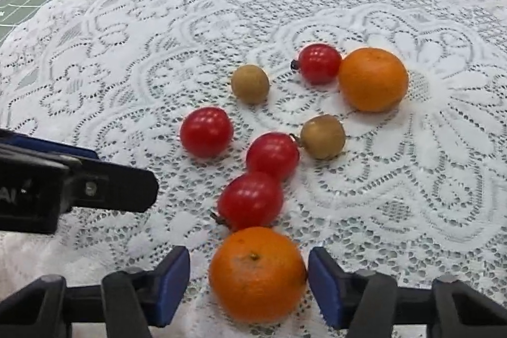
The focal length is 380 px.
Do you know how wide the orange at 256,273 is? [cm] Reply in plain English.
Close to 4.1 cm.
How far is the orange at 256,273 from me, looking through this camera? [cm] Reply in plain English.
Approximately 15.2 cm.
